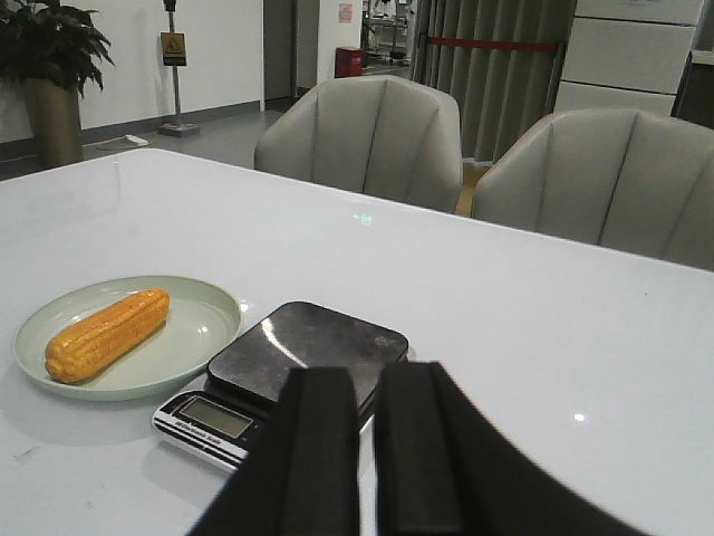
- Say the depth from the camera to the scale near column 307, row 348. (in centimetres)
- 48.2 cm
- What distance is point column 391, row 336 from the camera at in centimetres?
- 50.7 cm
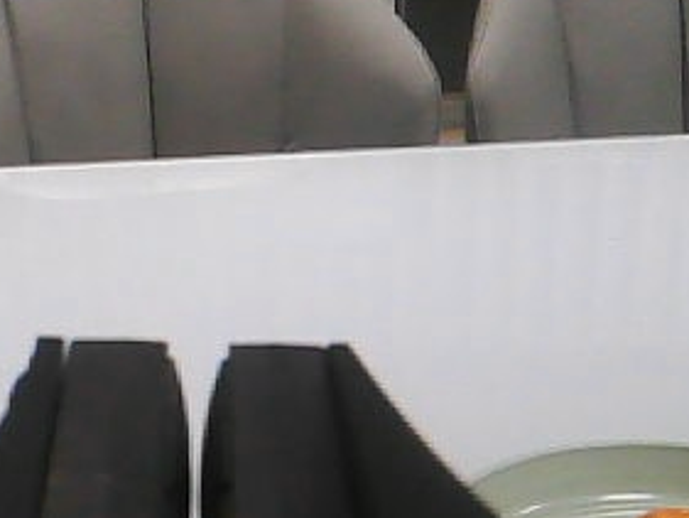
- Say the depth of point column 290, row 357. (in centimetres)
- 11.3 cm
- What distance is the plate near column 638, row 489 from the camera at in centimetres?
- 46.5 cm
